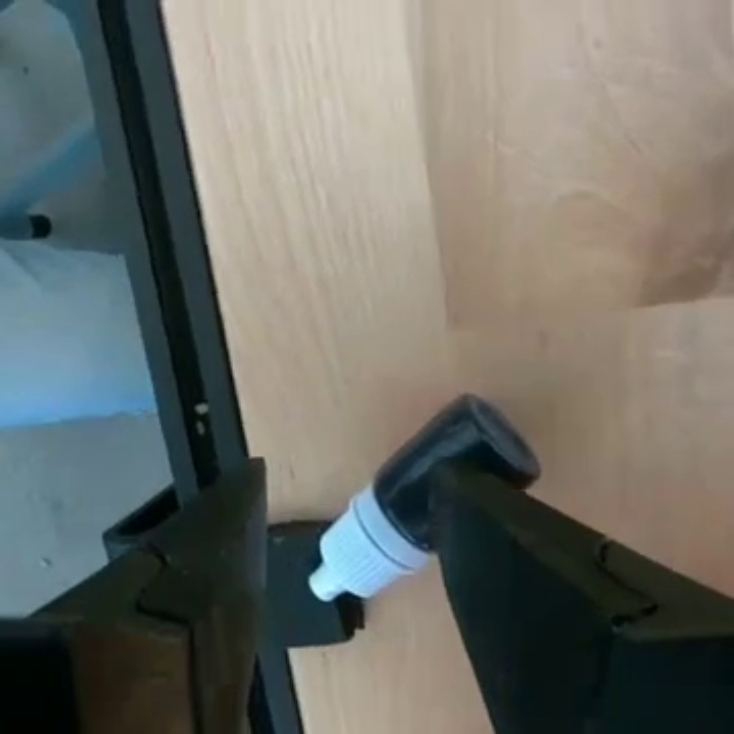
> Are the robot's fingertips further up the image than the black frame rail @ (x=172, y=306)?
No.
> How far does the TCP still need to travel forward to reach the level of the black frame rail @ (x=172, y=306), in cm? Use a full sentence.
Along the gripper's pointing direction, the black frame rail @ (x=172, y=306) lies ahead of the fingertips by 2.5 cm.
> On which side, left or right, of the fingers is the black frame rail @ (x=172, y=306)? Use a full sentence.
To grasp the black frame rail @ (x=172, y=306), the jaws have to slide left.
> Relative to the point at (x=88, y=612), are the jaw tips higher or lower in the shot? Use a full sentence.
The jaw tips are higher in the shot.
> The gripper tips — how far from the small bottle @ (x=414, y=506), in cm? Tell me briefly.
The small bottle @ (x=414, y=506) sits 1.2 cm from the gripper's fingertips.
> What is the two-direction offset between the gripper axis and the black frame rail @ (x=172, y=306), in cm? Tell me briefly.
The gripper should go 3.1 cm left and 2.3 cm up.
